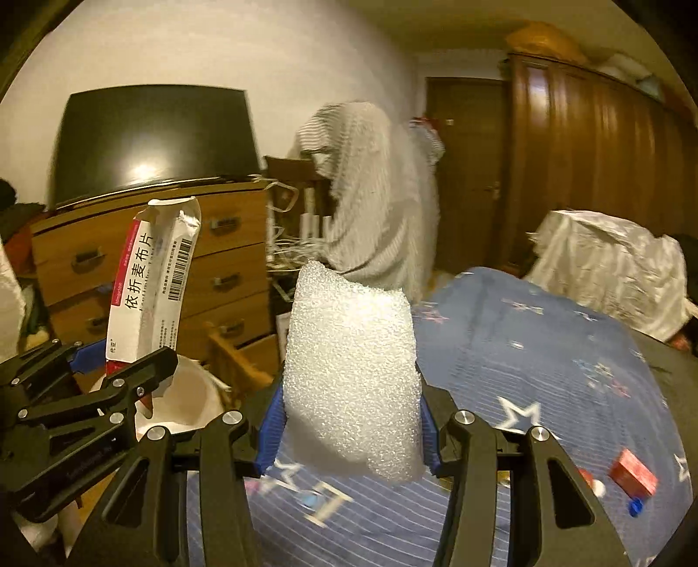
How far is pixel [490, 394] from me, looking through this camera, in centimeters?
Approximately 42 cm.
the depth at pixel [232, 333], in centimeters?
About 85 cm.
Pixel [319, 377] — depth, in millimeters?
That's 96 mm.
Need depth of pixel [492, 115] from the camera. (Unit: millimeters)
The camera is 1711 mm from pixel [492, 115].
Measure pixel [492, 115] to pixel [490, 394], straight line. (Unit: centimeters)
They're about 243 cm apart.
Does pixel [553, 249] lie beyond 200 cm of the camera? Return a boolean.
false
